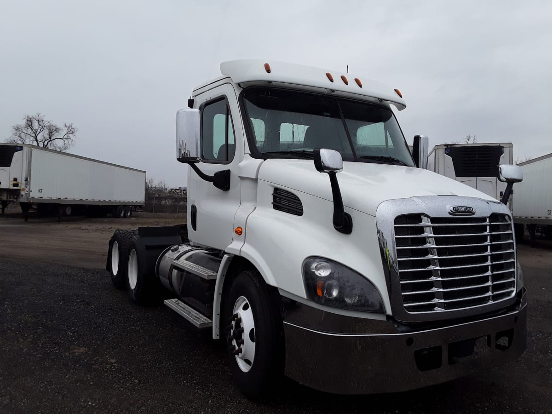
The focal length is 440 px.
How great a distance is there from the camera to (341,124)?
4.23 meters

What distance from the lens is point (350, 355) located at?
8.82ft

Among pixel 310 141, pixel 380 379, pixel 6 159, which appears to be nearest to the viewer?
pixel 380 379

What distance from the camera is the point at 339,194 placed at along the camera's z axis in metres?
2.93

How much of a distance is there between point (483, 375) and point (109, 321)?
4.32 m

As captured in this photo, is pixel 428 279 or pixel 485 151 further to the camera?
pixel 485 151

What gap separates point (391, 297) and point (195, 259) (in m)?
2.62

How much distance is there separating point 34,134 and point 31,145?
146 feet

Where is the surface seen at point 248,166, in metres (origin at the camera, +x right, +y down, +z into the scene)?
(-0.25, -0.36, 3.90)

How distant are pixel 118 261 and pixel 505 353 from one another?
230 inches

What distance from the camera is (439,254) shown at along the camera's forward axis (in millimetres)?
2859

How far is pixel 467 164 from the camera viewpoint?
46.9 feet

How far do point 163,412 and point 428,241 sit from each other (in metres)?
2.28

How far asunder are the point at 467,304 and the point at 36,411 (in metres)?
3.22

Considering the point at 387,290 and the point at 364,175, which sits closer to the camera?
the point at 387,290

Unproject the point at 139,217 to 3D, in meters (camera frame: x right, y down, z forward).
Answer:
(-9.97, 0.75, 31.86)

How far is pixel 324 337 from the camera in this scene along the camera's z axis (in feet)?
9.07

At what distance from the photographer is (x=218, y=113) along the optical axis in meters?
4.50

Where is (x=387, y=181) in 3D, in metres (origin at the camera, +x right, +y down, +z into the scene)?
(0.84, -0.19, 3.31)

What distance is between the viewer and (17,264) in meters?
9.35

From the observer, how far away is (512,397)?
356 cm

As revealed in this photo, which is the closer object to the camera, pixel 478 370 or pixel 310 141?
pixel 478 370

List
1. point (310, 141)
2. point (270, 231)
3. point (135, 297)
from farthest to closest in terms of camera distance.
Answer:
point (135, 297) > point (310, 141) > point (270, 231)
